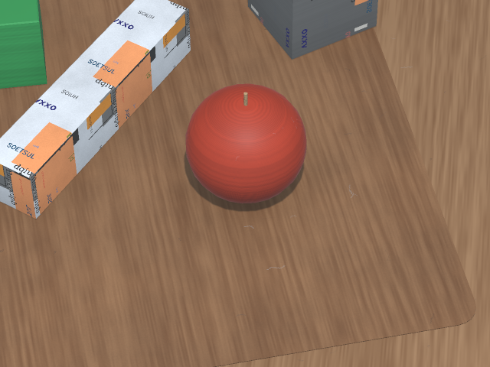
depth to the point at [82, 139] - 46.2 inches
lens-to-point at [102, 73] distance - 47.0 inches
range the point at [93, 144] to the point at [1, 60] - 3.8 inches
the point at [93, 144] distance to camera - 46.8 inches
